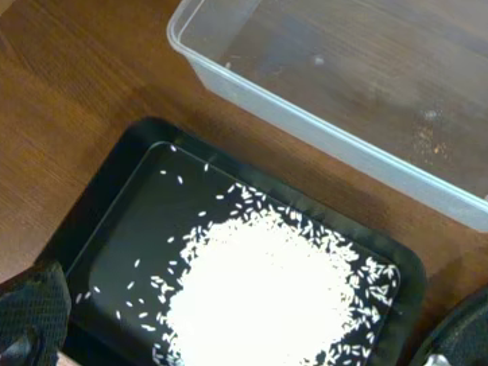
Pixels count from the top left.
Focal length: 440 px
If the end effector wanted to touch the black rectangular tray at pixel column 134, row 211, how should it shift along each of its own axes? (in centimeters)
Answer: 13.2 centimeters to the left, 16.5 centimeters down, 24.3 centimeters forward
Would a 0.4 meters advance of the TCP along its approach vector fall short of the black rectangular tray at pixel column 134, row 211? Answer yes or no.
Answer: no
